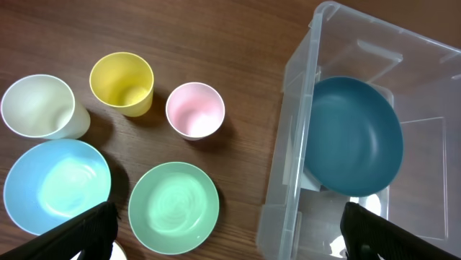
<question>If a sideways scanning beam hits the pink cup at (196, 110) after the white cup at (44, 114), is it travelling toward the right or left?</question>
<answer>right</answer>
<question>Ranked by vertical place in the image, with rank 1 nearest the top edge, which of the white cup at (44, 114) or the yellow cup at (122, 74) has the lower-numbered rank?</question>
<answer>the yellow cup</answer>
<question>A guess about which side of the pink cup at (196, 110) the white cup at (44, 114) is on turned out correct. Which side was guessed, left or right?</question>
<answer>left</answer>
